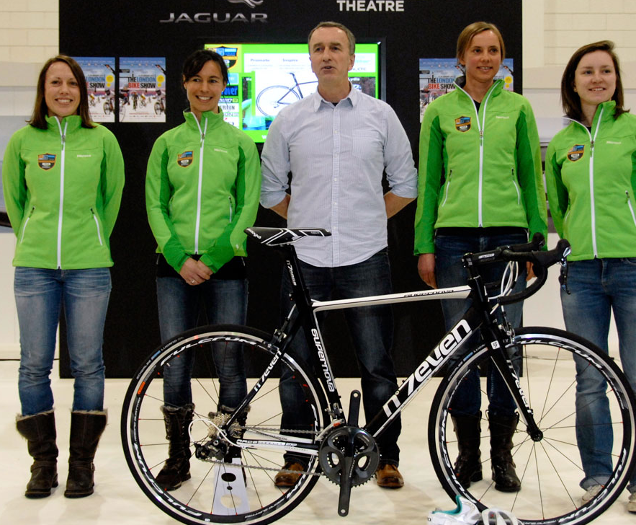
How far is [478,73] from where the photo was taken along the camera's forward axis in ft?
9.03

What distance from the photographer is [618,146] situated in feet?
8.35

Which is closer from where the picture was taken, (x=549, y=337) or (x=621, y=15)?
(x=549, y=337)

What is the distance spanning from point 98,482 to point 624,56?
7.29m

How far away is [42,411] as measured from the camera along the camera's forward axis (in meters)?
2.74

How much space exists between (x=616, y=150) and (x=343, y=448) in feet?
4.80

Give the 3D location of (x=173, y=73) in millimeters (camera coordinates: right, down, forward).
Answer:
(-1018, -1337, 4947)

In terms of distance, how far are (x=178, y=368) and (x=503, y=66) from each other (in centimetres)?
336

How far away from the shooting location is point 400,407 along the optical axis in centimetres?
233

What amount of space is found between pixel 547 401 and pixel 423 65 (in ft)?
8.00

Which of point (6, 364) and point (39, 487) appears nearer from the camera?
point (39, 487)

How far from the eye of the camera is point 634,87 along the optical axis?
19.9ft

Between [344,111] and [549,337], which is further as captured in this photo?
[344,111]

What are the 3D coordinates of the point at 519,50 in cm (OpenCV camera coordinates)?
(142, -149, 486)

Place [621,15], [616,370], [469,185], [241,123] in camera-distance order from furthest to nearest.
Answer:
[621,15] > [241,123] > [469,185] > [616,370]

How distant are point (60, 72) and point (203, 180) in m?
0.68

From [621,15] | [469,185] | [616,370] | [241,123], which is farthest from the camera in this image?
[621,15]

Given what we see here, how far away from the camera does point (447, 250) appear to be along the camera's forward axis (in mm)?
2737

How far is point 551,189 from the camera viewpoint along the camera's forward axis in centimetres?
275

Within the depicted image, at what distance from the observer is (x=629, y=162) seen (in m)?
2.54

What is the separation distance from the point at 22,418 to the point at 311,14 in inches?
133

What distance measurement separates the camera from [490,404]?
2723 millimetres

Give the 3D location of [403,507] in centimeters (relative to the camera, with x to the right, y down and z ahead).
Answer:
(32, 92, 263)
